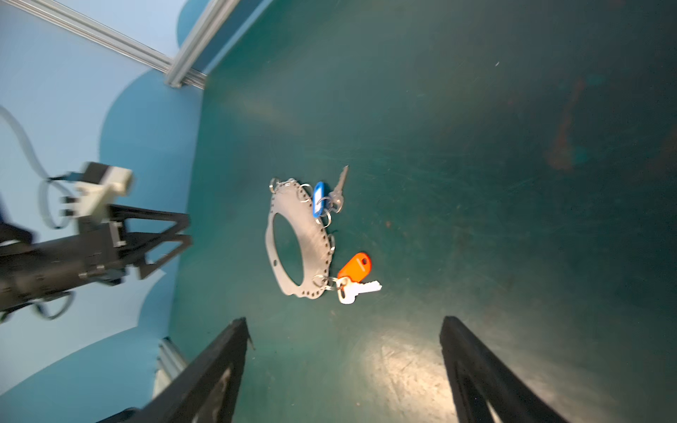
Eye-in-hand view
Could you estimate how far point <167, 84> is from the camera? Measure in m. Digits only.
0.704
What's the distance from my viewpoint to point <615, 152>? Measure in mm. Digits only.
139
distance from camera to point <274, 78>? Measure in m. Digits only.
0.438
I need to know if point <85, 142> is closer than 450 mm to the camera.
nope
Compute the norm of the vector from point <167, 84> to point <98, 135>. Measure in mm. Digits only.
221
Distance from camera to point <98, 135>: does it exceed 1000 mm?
nope
